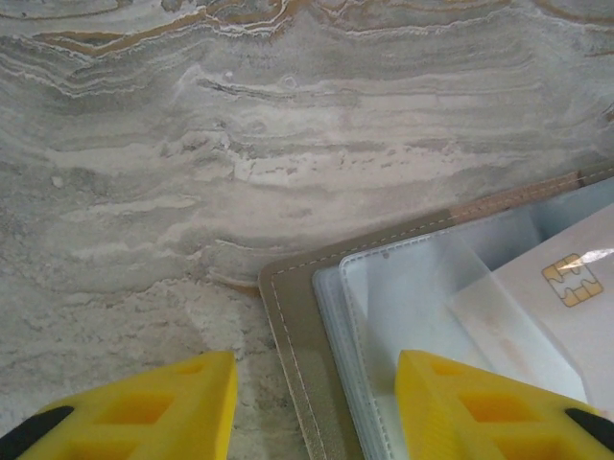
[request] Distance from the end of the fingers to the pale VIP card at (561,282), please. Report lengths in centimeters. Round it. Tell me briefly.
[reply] Approximately 7 centimetres.
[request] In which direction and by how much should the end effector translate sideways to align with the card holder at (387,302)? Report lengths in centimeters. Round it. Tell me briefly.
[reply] Something like 2 centimetres to the right.
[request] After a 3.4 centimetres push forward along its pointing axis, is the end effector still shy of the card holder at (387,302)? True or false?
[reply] false
